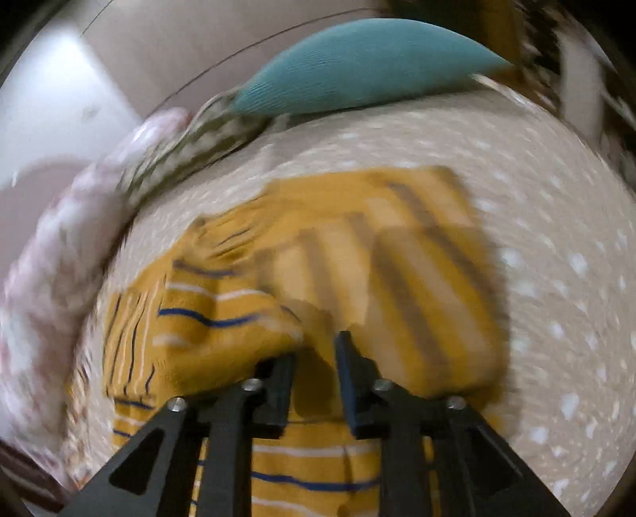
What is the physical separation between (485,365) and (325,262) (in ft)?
0.390

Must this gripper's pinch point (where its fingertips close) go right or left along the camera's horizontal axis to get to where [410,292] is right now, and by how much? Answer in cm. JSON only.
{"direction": "right", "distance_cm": 5.3}

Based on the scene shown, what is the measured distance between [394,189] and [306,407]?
169mm

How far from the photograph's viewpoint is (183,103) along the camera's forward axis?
1447mm

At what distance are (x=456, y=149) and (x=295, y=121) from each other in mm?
290

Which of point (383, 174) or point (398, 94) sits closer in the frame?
point (383, 174)

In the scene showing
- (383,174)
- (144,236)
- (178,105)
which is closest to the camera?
(383,174)

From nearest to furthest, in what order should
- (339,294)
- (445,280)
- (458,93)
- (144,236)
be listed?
(445,280), (339,294), (458,93), (144,236)

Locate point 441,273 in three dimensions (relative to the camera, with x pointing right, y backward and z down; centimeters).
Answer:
(7.3, -12.7, 0.0)

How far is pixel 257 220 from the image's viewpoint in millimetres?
240

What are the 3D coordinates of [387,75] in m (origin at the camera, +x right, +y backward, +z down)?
(0.101, -0.241, -0.271)

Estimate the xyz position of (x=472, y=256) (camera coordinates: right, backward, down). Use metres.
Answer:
(0.096, -0.125, -0.010)

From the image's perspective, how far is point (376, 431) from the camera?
0.063 m

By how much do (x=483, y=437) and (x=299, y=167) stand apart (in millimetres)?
312

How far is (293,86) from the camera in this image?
0.893 feet

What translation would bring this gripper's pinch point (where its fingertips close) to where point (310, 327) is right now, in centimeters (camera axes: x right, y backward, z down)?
(-0.3, -1.4, -0.4)

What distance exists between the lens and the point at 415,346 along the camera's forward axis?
0.114m

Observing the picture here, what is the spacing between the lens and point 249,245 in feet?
0.722

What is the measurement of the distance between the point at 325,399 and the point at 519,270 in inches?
6.20

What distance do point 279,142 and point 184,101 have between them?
192.0 cm

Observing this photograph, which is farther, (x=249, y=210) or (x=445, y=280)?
(x=249, y=210)

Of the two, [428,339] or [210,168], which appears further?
[210,168]

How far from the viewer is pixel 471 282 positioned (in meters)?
0.117

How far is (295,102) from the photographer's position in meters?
0.295

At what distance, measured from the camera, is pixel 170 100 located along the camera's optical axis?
139.4 centimetres

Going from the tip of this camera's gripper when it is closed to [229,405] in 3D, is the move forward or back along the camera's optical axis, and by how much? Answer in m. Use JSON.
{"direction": "back", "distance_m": 0.063}

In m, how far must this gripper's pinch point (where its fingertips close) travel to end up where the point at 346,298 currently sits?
0.032
